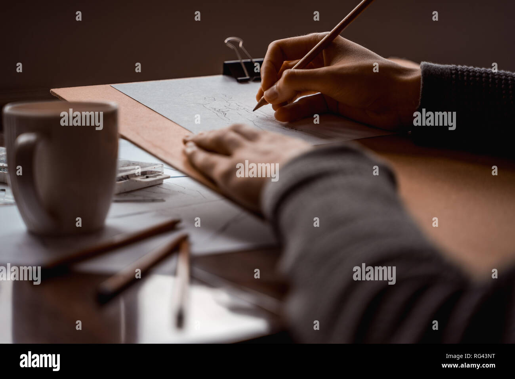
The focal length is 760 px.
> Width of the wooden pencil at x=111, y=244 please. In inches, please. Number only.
0.3
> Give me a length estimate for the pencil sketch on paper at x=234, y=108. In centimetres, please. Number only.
31.7
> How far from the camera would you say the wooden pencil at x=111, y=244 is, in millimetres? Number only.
522
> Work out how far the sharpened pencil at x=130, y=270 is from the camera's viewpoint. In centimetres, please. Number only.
48.1
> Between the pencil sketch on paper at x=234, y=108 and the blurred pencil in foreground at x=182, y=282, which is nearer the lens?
blurred pencil in foreground
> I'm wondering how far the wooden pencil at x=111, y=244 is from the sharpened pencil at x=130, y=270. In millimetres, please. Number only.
48
